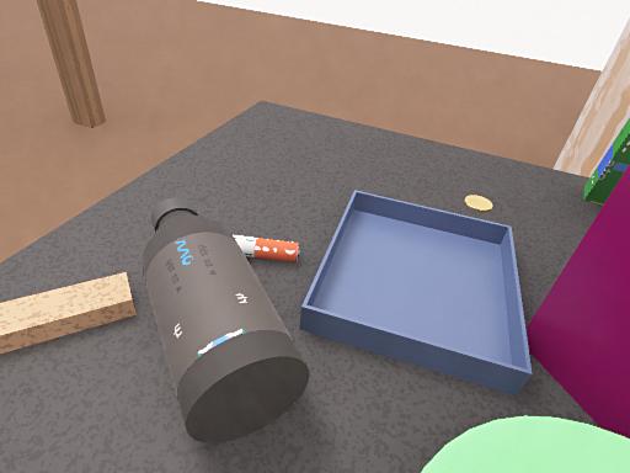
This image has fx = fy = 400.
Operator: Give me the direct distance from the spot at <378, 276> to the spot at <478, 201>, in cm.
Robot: 16
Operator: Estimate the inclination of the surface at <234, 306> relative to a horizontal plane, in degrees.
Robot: 8
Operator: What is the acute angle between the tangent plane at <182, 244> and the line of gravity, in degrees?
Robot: 76
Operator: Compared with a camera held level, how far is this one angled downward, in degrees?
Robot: 38
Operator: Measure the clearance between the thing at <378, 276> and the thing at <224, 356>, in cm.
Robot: 2
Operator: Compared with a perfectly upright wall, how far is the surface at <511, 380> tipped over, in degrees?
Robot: 0
